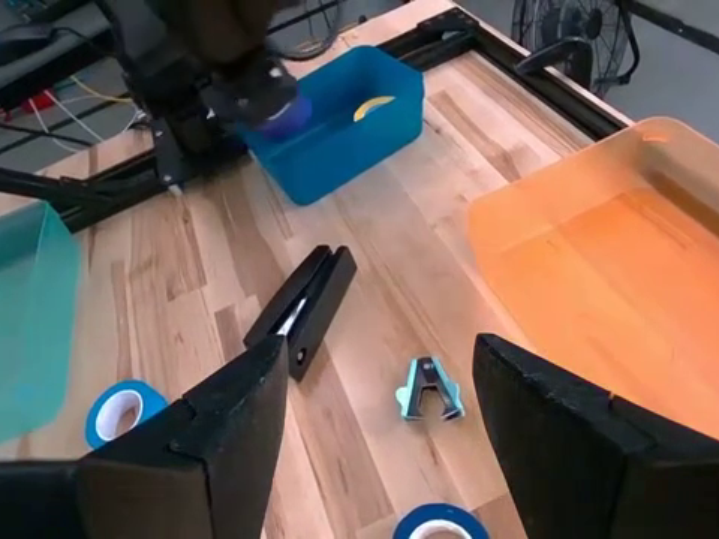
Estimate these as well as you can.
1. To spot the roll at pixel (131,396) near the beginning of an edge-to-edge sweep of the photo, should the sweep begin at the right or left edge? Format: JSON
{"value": "left"}
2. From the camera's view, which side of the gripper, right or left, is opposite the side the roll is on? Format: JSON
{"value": "right"}
